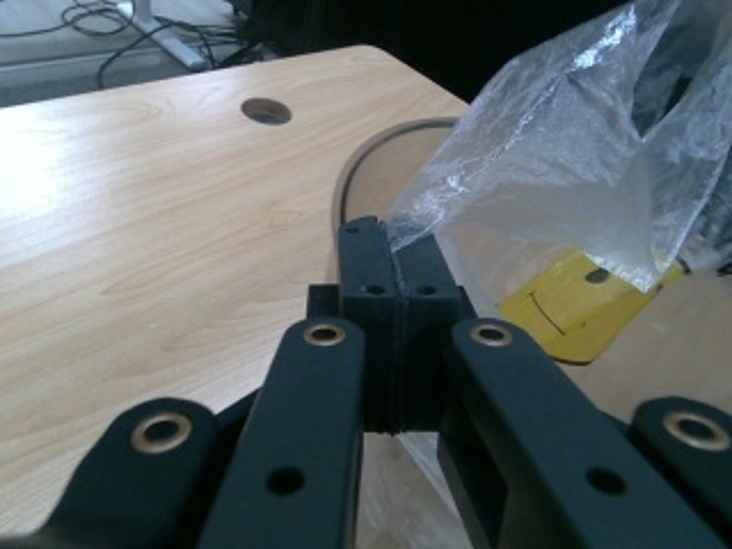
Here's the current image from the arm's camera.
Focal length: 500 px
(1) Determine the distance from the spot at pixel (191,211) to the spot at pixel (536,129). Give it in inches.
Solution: ~11.1 in.
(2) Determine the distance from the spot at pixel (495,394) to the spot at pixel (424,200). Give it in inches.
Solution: ~2.8 in.
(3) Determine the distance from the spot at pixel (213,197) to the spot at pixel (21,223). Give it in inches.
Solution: ~4.9 in.
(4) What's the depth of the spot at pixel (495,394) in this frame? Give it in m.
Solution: ~0.065 m.
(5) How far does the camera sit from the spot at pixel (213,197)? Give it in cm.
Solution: ~37.2 cm.
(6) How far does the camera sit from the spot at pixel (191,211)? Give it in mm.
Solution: ~356 mm.
